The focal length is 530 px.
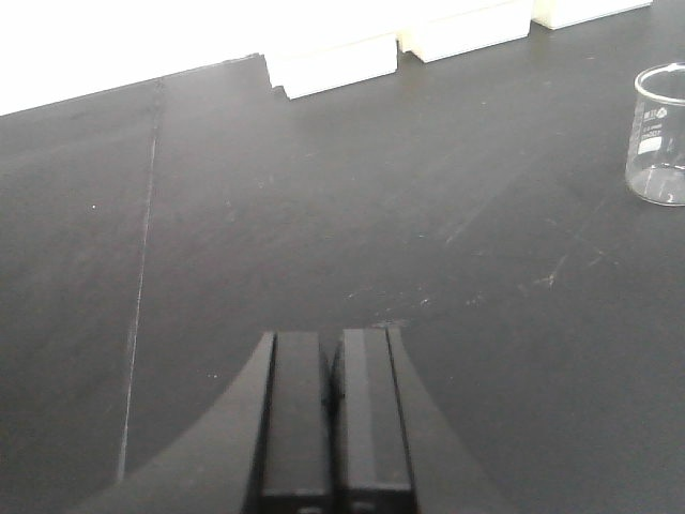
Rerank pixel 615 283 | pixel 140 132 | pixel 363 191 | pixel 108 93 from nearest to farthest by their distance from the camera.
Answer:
pixel 615 283, pixel 363 191, pixel 140 132, pixel 108 93

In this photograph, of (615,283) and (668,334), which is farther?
(615,283)

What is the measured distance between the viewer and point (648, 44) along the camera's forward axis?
53.9 cm

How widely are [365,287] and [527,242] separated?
106 mm

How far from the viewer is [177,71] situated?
756 mm

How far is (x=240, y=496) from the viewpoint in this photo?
0.065 m

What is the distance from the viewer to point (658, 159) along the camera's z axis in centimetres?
32.1

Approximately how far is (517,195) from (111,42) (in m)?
0.595

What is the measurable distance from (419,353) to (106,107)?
1.852 feet

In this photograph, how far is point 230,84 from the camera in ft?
2.191

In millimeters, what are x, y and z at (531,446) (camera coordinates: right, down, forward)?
(88, 93, 232)

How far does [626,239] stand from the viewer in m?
0.322

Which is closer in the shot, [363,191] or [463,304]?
[463,304]

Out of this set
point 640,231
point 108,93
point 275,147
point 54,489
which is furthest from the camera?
point 108,93

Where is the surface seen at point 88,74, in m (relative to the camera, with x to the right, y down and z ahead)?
(-0.333, -0.219, 0.731)

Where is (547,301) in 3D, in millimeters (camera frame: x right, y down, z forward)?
(120, 38, 294)

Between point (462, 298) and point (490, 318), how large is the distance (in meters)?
0.021

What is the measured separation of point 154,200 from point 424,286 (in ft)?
0.864

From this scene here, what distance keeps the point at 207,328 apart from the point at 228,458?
262mm

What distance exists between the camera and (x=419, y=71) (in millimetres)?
592

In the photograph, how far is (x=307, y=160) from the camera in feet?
1.558

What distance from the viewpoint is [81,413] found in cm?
29.0

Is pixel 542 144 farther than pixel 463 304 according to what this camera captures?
Yes
